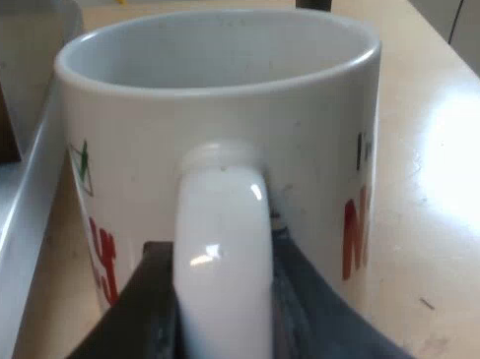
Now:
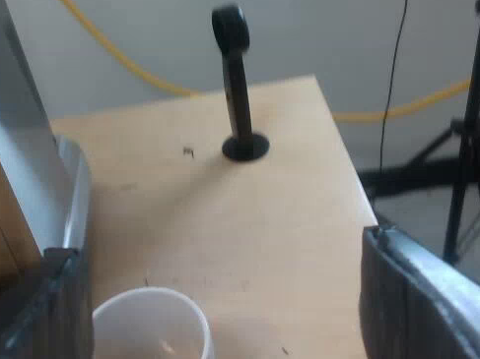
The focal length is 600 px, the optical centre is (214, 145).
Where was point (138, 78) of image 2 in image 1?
hidden
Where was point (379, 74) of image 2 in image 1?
hidden
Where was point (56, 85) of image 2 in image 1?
hidden
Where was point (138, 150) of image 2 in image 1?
hidden
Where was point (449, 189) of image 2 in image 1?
hidden
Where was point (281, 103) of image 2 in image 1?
[355, 12]
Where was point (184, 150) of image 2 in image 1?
hidden
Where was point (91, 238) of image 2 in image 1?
hidden
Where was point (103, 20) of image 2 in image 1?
out of view
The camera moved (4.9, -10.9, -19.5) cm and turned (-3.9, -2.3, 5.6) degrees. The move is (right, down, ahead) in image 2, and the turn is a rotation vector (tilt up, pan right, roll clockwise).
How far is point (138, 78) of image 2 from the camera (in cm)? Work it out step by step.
Match in image 1: hidden, so can't triangulate
Depth ≈ 121.4 cm
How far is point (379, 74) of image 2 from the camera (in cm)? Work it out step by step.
Match in image 1: hidden, so can't triangulate
Depth ≈ 125.5 cm
